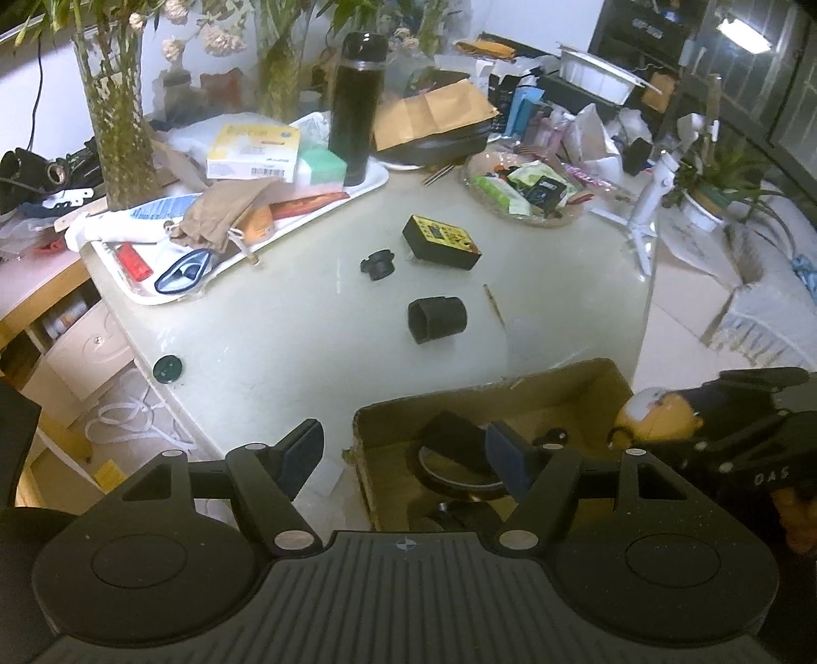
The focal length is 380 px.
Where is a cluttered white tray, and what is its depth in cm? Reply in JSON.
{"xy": [358, 192], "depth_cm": 50.8}
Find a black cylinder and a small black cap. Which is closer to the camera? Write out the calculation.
Black cylinder: at (438, 319), depth: about 35.5 cm
Small black cap: at (378, 264), depth: about 40.4 cm
Depths: 35.5 < 40.4
Answer: black cylinder
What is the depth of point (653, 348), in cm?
113.7
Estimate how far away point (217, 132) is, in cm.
43.0
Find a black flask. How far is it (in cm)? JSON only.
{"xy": [356, 108], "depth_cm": 45.3}
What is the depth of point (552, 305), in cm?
45.8
